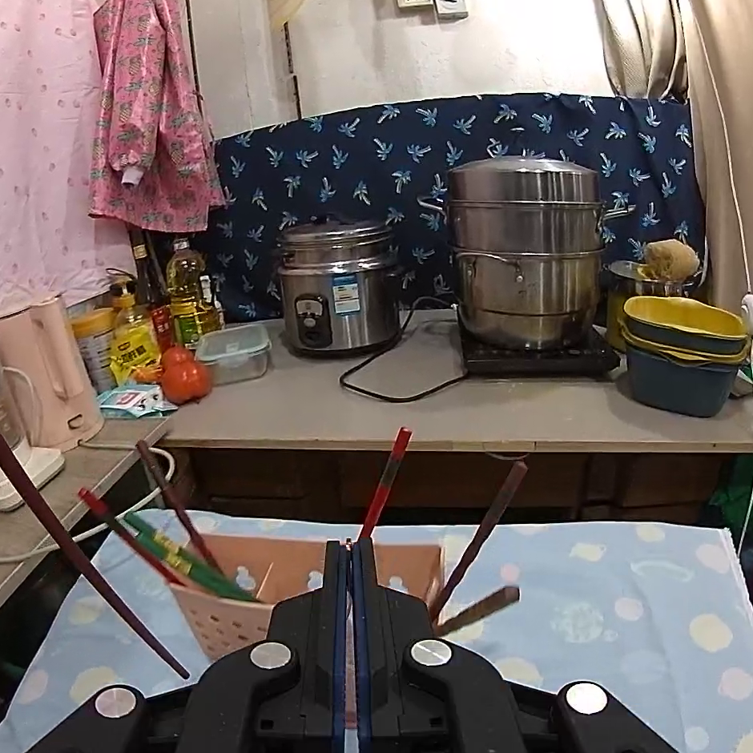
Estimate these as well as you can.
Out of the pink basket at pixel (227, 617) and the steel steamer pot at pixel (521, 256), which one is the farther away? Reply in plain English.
My answer is the steel steamer pot.
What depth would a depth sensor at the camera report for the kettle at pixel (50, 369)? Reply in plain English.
It's 25.7 inches away.
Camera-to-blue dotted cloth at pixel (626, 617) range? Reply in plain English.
15.3 inches, roughly.
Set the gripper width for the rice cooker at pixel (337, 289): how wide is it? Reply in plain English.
Just about 9.2 inches.
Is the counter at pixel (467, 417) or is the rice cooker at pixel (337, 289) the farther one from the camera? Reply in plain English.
The rice cooker lies farther out.
